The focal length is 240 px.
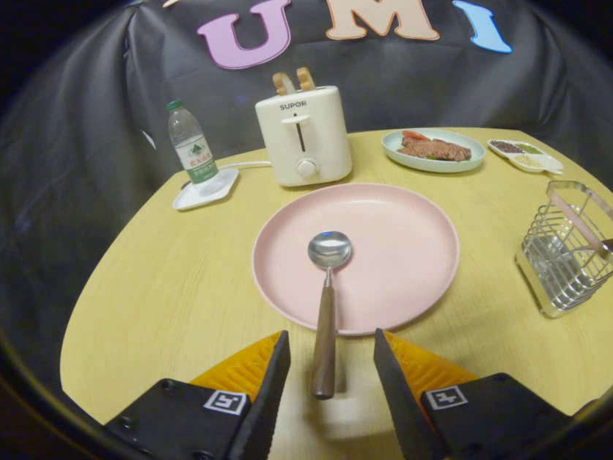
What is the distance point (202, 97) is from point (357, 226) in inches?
27.70

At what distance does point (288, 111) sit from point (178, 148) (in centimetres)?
23.5

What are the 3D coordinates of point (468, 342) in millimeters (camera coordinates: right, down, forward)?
(128, 104, 141)

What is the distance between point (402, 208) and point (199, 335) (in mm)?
287

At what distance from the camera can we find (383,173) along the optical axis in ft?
1.29

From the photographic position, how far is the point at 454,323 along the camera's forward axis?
0.16 m

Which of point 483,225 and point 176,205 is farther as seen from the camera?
point 176,205

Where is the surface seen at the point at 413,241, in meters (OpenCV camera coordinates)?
(0.115, 0.014, 0.241)

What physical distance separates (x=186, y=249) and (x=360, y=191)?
0.886 ft

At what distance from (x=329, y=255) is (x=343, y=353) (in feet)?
0.37

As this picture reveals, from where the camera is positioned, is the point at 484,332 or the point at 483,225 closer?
the point at 484,332

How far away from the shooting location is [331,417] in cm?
12.2

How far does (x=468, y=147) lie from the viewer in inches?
15.69

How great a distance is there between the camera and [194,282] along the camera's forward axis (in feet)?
0.89

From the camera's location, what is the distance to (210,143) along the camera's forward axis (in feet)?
2.36

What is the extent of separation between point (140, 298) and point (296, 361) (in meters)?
0.24

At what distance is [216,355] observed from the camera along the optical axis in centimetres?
18.4

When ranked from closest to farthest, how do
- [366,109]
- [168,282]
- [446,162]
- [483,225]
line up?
1. [483,225]
2. [168,282]
3. [446,162]
4. [366,109]

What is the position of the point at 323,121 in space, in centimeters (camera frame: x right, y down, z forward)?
(2.0, -17.6, 30.8)

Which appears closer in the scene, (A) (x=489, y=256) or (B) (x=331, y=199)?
(A) (x=489, y=256)

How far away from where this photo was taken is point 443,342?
0.489 feet

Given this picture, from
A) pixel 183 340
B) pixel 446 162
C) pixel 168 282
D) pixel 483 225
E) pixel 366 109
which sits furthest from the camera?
pixel 366 109

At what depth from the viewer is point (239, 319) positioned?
216 millimetres
